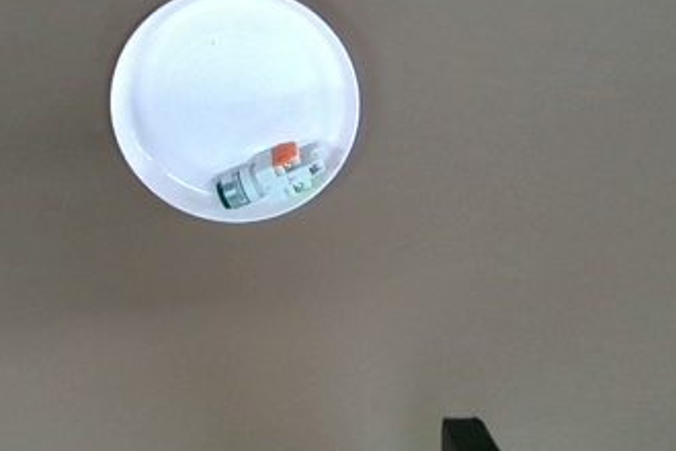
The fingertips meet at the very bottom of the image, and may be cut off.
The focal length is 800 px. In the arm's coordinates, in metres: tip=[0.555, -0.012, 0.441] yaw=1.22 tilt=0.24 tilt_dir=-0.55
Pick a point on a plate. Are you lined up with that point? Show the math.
Plate: pixel (230, 72)
Spot straight below the gripper: (267, 19)
Offset right in the picture ≈ -0.028 m
Offset up in the picture ≈ -0.041 m
Picture right, in the arm's axes = (cos(yaw), sin(yaw)) = (cos(1.22), sin(1.22)) = (0.344, 0.939)
Picture up, in the arm's axes = (-sin(yaw), cos(yaw)) = (-0.939, 0.344)
Move = offset right * picture right + offset up * picture up = -0.028 * (0.344, 0.939) + (-0.041) * (-0.939, 0.344) = (0.029, -0.040) m
Target = tip + move = (0.555, -0.012) + (0.029, -0.040) = (0.584, -0.052) m
Length of the move = sqrt(0.029^2 + (-0.040)^2) = 0.049 m
Lined up (within 0.02 m)? 0.049 >= 0.02, so no
